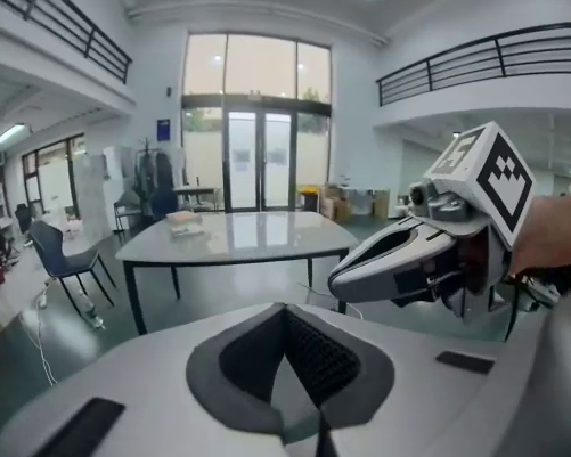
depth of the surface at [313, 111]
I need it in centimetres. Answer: approximately 364.7 cm
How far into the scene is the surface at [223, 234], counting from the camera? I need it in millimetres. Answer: approximately 880 mm
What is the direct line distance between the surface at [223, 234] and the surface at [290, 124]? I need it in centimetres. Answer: approximately 378.0 cm
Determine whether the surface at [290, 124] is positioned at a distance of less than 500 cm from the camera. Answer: yes
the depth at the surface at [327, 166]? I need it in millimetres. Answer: approximately 4276 mm
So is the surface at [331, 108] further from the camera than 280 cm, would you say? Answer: yes
